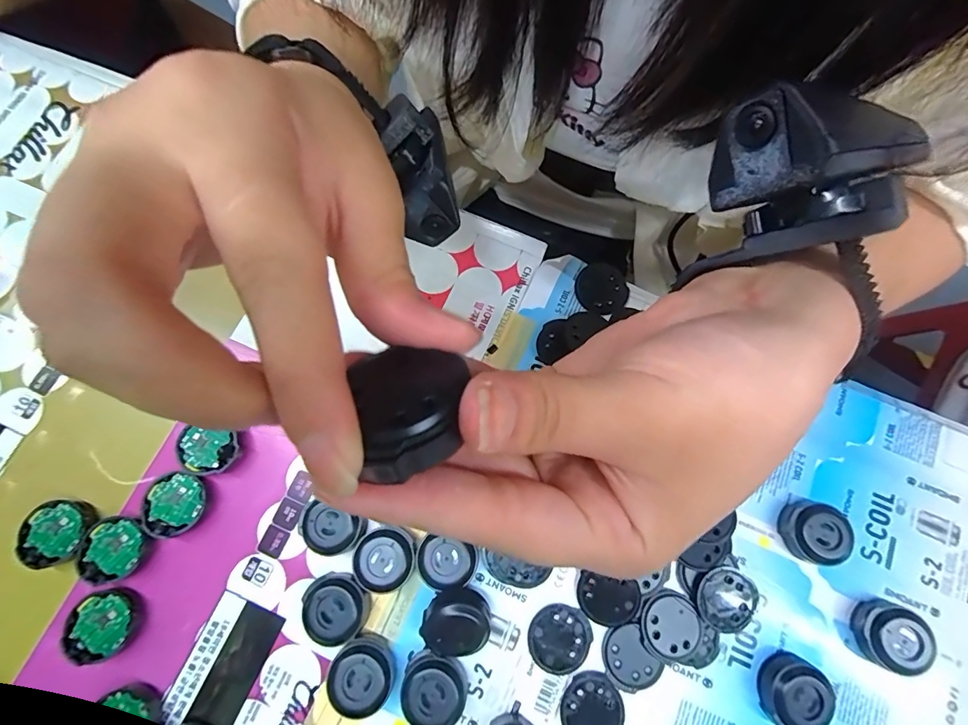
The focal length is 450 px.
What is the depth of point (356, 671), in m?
0.199
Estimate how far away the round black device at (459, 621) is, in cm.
20.8
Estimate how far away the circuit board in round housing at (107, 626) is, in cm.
20.9
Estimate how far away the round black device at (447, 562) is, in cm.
21.8
